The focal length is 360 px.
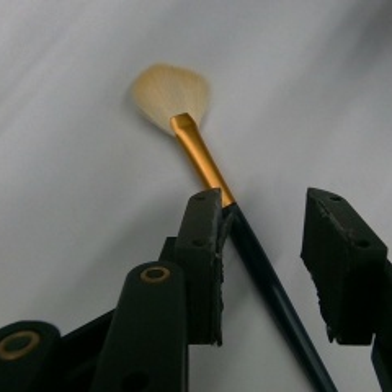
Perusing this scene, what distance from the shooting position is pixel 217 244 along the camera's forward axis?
0.280ft

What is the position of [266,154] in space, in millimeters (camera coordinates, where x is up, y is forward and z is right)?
(15, 129, 26)

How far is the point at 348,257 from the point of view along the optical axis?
68 mm

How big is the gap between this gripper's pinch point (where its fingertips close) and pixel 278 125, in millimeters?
40

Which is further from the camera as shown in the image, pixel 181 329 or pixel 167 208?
pixel 167 208

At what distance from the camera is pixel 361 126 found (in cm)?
13.1

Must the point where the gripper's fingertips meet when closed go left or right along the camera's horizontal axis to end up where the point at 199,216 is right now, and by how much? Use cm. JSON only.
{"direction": "left", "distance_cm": 2.1}

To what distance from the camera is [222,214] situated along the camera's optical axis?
12.0cm

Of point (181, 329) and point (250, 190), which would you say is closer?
point (181, 329)

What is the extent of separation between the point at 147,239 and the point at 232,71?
0.070 metres

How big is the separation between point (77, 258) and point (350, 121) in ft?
0.363

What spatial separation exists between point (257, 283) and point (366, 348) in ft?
0.153

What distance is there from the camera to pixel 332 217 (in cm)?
7.9

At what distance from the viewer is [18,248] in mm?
123

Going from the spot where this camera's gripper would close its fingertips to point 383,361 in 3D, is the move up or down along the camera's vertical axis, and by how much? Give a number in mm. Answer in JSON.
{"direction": "down", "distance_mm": 24}

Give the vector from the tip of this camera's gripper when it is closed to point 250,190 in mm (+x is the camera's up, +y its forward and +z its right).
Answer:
(10, 15, -2)

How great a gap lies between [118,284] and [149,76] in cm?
7.2

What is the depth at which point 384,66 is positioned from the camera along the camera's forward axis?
0.135m

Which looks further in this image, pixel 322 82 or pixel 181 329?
pixel 322 82

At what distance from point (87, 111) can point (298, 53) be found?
0.270 ft

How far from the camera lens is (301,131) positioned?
0.130 metres

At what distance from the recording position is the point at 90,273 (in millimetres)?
122

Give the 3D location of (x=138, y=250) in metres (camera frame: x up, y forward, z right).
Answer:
(-0.019, 0.123, -0.019)

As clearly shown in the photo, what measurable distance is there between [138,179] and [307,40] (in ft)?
0.280

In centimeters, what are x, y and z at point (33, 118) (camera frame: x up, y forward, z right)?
(2.7, 12.9, -5.6)
